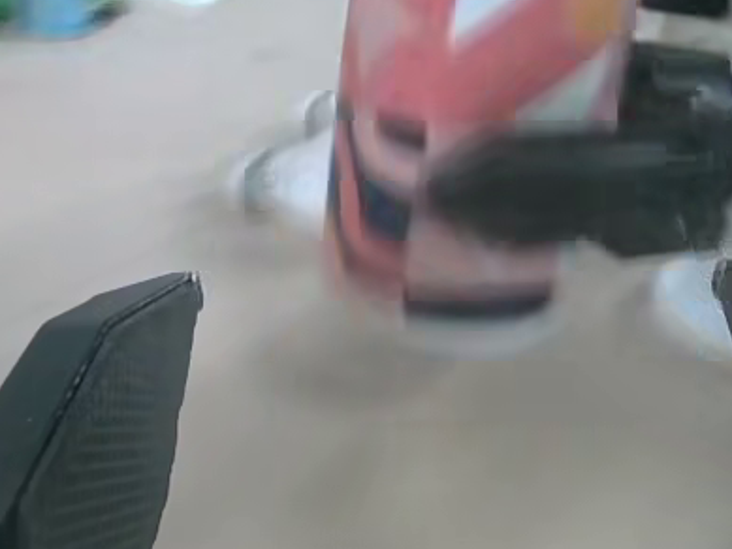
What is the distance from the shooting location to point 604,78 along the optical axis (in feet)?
0.552

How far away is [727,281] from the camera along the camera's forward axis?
10.0cm

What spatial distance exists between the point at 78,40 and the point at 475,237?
0.549m

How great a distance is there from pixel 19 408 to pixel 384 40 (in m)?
0.127

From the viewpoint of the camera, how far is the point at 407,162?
168 mm

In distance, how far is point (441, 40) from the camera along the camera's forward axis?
161 millimetres

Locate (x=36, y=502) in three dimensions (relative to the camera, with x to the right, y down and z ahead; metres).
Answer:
(-0.026, 0.018, 0.060)

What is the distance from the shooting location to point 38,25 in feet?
1.818

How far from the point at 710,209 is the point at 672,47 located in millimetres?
47

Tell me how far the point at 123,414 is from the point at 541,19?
0.404 ft

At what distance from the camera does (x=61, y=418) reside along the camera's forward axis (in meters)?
0.064

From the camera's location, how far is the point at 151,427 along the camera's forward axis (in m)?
0.084

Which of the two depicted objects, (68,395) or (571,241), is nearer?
(68,395)

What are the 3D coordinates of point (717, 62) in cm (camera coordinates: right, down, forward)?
(9.6, -5.8, 19.5)

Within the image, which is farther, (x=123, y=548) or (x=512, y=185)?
(x=512, y=185)

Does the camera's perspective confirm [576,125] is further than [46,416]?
Yes

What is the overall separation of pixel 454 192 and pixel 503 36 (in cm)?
3.5

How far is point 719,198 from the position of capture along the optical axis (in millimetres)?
191

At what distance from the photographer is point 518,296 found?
7.22 inches

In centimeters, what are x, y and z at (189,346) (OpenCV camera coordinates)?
(-2.3, 1.0, 9.9)

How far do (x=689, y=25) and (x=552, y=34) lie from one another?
0.068m
